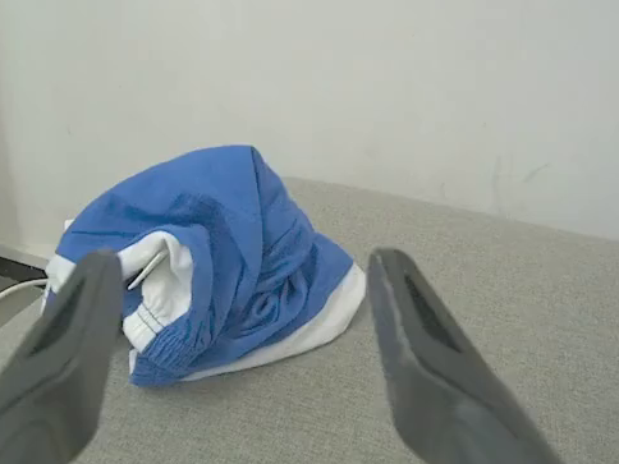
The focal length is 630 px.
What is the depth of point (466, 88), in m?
0.679
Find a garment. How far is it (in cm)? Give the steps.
Location: (246, 284)
Opposite edges: (121, 183), (275, 359)
Apparent span = √((275 - 121)² + (359 - 183)²) = 234 px
Actual span ≈ 13.3 cm
Distance from the camera = focal length × actual span / apparent span = 630 × 13.3 / 234 = 35.8 cm
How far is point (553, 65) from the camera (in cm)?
63.2
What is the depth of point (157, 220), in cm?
35.8
